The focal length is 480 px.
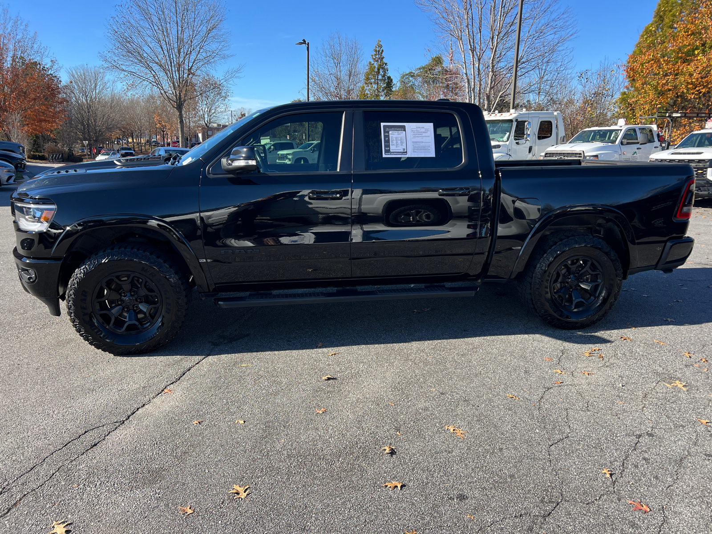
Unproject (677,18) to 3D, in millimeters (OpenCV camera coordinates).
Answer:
(17552, -13562, 25969)

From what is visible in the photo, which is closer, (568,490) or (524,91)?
(568,490)

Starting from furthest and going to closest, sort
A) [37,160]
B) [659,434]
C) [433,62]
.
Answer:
[37,160] > [433,62] > [659,434]

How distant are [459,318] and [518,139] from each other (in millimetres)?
12227

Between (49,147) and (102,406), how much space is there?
47880mm

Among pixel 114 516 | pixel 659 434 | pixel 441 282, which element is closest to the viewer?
pixel 114 516

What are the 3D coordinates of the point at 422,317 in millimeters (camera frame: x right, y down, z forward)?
(648, 491, 4656)

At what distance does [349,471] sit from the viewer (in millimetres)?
2492

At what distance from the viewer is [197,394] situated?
10.6 ft

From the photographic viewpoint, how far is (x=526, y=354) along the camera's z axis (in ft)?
12.6

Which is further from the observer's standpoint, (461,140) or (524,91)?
(524,91)

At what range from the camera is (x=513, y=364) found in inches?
144

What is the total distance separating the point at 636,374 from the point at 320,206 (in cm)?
270

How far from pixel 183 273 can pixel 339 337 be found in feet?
4.67

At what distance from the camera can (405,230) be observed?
3893mm

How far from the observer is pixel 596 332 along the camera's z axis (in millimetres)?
4324

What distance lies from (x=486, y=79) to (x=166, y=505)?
24051 millimetres

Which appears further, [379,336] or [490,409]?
[379,336]

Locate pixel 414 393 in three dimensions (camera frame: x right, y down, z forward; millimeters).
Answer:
(404, 867, 3254)

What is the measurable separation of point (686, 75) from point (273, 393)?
24.8 m

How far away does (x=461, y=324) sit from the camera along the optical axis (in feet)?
14.7

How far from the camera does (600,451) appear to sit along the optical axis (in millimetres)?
2645

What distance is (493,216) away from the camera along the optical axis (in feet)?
13.1
